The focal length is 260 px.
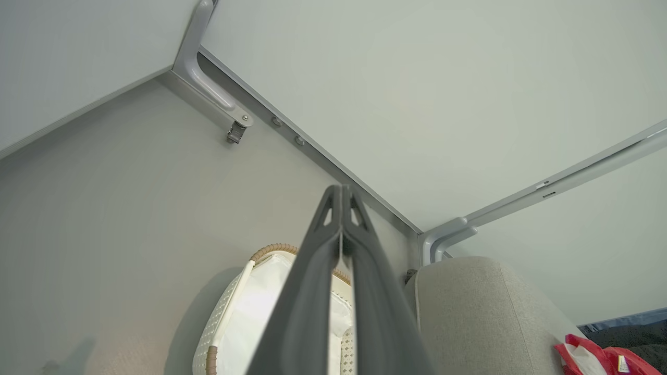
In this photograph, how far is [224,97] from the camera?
0.598 metres

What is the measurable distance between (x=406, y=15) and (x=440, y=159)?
0.386m

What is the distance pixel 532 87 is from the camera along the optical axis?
566mm

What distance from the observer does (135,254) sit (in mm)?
407

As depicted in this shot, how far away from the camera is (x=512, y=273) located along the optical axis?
1.940 feet

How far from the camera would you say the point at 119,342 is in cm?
34.2

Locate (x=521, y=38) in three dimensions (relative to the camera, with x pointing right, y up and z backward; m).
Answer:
(0.386, 0.288, -0.508)

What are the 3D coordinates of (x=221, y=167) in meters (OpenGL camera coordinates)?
(-0.266, 0.026, -0.601)

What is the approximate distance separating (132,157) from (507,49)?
2.598 ft

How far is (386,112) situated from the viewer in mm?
668

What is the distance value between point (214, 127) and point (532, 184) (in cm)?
90.2

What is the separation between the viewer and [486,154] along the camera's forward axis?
69.7 centimetres

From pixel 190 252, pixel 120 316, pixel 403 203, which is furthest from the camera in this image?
pixel 403 203

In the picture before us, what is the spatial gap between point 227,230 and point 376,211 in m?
0.561

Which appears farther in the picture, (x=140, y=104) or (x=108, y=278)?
(x=140, y=104)

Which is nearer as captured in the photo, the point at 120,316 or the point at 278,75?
the point at 120,316

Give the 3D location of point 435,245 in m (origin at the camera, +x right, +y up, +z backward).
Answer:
(0.377, -0.248, -0.944)

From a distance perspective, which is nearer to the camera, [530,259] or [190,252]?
[190,252]

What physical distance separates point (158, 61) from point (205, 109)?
16.7 cm

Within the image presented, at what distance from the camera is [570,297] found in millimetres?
1037

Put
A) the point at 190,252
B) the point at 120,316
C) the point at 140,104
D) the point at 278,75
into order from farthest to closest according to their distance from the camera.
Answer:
the point at 278,75, the point at 140,104, the point at 190,252, the point at 120,316

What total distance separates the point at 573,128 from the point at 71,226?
104.2 cm

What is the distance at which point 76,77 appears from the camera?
0.328m
